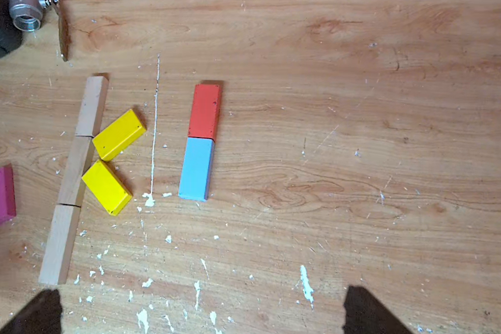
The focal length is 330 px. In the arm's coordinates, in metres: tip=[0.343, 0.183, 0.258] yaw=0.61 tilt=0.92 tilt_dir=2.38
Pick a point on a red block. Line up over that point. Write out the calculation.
Red block: pixel (204, 110)
Spot straight below the gripper: (272, 290)
Error right in the image ≈ -0.061 m
Error up in the image ≈ 0.172 m
Image right, in the arm's axes = (cos(yaw), sin(yaw)) = (cos(0.61), sin(0.61)) = (0.820, 0.573)
Image up, in the arm's axes = (-sin(yaw), cos(yaw)) = (-0.573, 0.820)
Move = error right · image right + error up · image up = -0.061 · (0.820, 0.573) + 0.172 · (-0.573, 0.820) = (-0.149, 0.106) m
Target = tip + move = (0.343, 0.183) + (-0.149, 0.106) = (0.194, 0.289) m
Length of the move = √((-0.149)² + 0.106²) = 0.183 m
Lined up already (within 0.02 m)? 0.183 ≥ 0.02, so no
